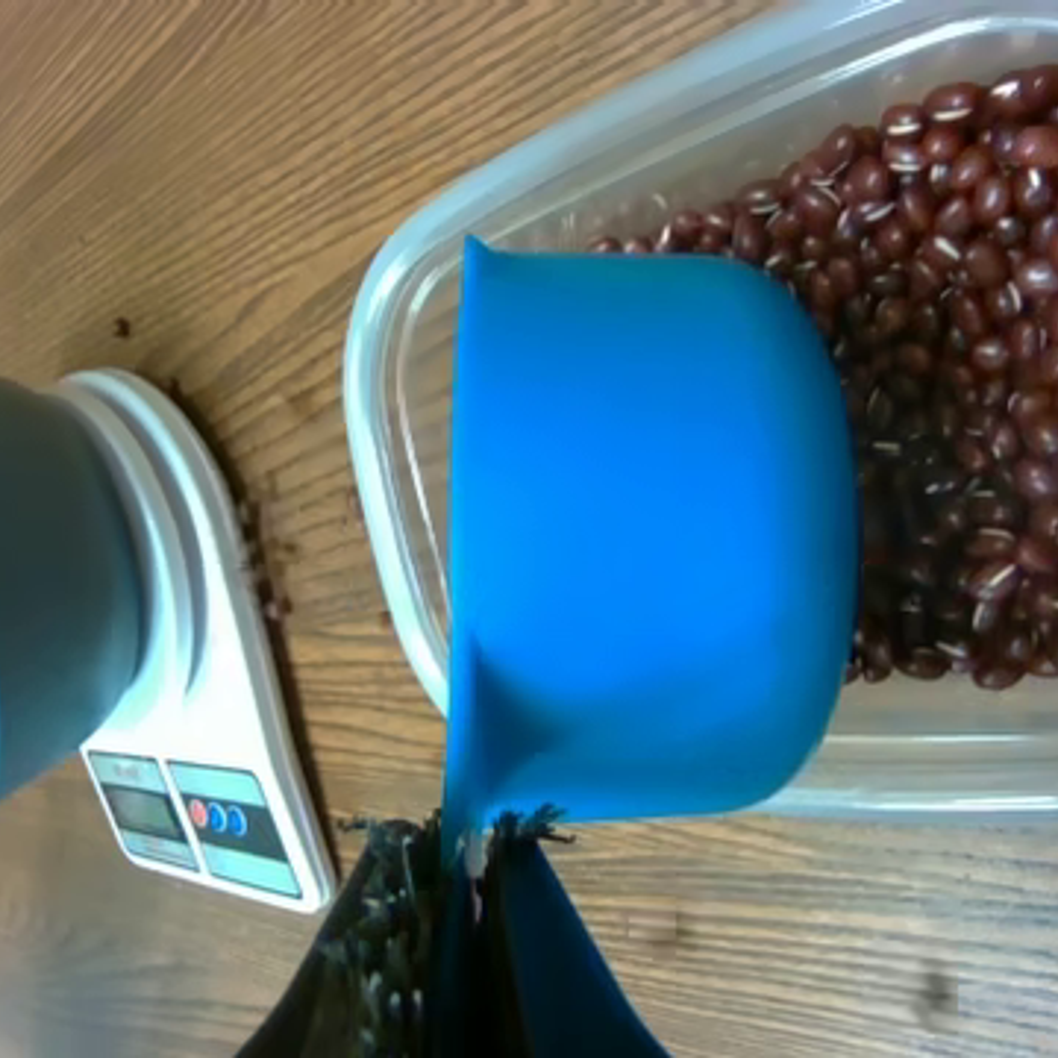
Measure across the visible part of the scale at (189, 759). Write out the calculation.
Physical size ≈ 22.0 cm
Opposite edges: (88, 370), (229, 893)
Size in pixels = sqrt((229 - 88)^2 + (893 - 370)^2) = 542 px
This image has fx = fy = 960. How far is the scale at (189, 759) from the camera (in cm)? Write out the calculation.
Distance from the camera = focal length * physical size / size in pixels = 960 * 22.0 / 542 = 39.0 cm
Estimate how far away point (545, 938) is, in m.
0.07
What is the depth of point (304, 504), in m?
0.34
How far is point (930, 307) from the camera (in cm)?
15.1
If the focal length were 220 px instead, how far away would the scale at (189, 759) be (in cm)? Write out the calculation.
Distance from the camera = focal length * physical size / size in pixels = 220 * 22.0 / 542 = 8.9 cm
